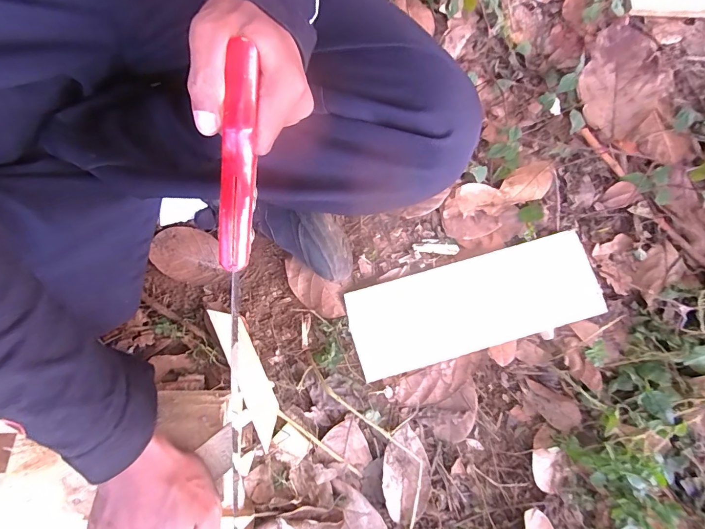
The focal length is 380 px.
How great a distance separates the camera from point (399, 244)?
501mm

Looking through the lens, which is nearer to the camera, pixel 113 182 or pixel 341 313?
pixel 113 182

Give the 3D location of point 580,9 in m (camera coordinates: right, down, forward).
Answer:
(0.333, -0.373, 0.557)

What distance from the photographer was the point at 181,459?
0.304m

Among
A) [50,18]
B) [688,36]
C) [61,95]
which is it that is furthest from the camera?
[688,36]

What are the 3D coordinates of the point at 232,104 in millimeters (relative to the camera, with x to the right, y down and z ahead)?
(-72, -97, 225)

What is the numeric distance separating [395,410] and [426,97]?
13.44 inches

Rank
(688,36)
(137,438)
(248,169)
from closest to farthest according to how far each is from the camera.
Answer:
(248,169) < (137,438) < (688,36)

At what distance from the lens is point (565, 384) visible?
0.465 meters

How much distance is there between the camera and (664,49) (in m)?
0.572

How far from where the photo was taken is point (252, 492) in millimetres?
409

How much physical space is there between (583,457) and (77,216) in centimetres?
59.0

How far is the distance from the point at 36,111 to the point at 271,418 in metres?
0.396

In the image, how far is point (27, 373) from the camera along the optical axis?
23.0 centimetres

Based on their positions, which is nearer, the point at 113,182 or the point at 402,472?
the point at 113,182

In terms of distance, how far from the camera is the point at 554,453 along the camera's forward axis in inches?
17.31

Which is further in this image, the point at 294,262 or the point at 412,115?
the point at 294,262

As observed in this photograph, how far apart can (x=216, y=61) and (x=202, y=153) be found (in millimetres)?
165

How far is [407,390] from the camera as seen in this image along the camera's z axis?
45.2 centimetres

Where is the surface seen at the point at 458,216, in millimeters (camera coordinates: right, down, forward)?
(138, -63, 499)

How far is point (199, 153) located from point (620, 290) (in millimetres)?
529

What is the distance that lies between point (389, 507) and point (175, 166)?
1.379 feet

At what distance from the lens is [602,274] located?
0.496 m
